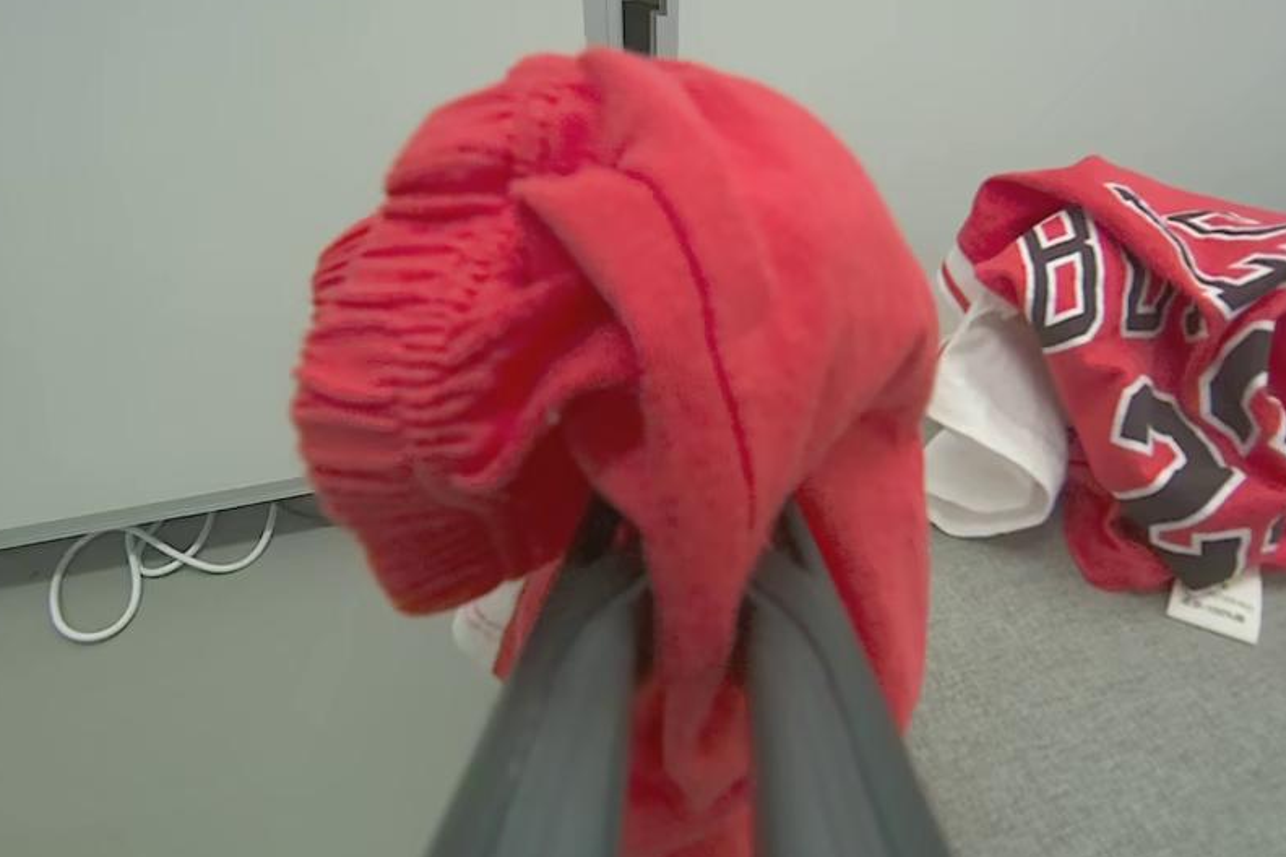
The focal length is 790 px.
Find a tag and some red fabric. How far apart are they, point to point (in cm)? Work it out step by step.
Tag: at (1220, 609), depth ≈ 23.8 cm
Red fabric: at (1234, 344), depth ≈ 22.0 cm
Gap in the image plane ≈ 8.0 cm
Depth gap = 23.8 - 22.0 = 1.8 cm
Total distance = √(gap in the image plane² + depth gap²) = √(8.0² + 1.8²) = 8.2 cm
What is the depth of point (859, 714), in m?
0.064
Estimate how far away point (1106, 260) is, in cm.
23.6
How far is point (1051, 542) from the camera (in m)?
0.268
